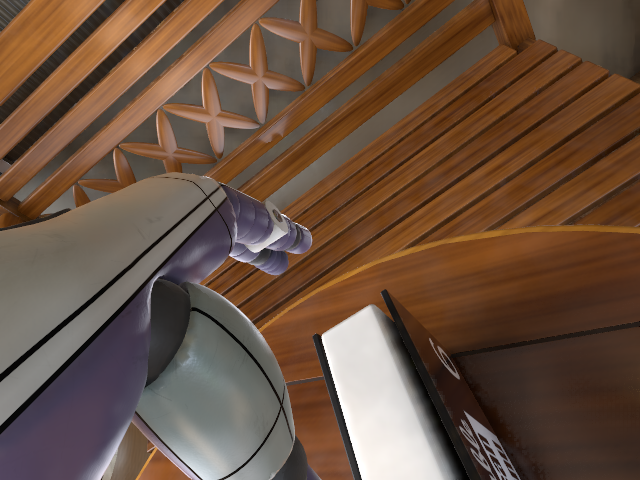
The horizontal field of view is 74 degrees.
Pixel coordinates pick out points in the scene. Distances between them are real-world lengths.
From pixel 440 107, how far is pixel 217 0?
0.49 meters

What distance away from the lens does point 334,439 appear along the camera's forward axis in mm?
315

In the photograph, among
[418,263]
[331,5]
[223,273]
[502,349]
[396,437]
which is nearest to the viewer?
[396,437]

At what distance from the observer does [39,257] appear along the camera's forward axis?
6.3 centimetres

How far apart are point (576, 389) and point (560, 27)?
1.11m

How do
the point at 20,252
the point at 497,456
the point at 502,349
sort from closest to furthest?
the point at 20,252 → the point at 497,456 → the point at 502,349

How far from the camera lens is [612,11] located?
106.7cm

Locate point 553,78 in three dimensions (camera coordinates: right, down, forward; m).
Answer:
(0.427, -0.295, 0.779)

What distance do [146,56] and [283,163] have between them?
0.34m

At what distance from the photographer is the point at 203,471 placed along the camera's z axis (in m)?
0.09

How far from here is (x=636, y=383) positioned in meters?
0.23

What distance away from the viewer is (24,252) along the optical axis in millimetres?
62

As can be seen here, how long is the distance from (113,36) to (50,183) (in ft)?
1.10

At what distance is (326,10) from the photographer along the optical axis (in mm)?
889

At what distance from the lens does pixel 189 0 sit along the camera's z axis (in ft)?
2.45

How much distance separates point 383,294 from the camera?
0.23 meters

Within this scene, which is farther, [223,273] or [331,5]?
[223,273]

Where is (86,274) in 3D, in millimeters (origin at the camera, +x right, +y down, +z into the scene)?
(-36, 5, 66)

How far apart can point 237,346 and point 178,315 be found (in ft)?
0.04

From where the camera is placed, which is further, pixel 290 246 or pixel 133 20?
pixel 133 20

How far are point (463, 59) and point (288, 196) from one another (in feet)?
1.83

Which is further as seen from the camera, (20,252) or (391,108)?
(391,108)

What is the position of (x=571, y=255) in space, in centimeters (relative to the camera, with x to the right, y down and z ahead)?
(17.1, 1.1, 28.9)
